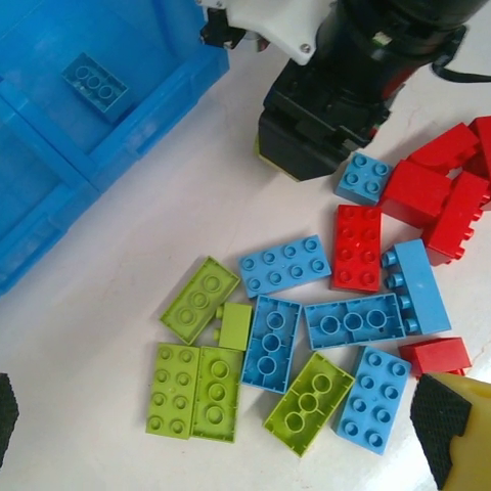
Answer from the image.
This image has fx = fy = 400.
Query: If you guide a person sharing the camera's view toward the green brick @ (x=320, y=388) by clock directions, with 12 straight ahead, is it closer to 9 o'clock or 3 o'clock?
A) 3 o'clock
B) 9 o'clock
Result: A
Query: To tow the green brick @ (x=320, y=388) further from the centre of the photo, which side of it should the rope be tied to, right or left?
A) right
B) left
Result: A
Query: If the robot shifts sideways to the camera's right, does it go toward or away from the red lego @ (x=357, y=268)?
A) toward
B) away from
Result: A
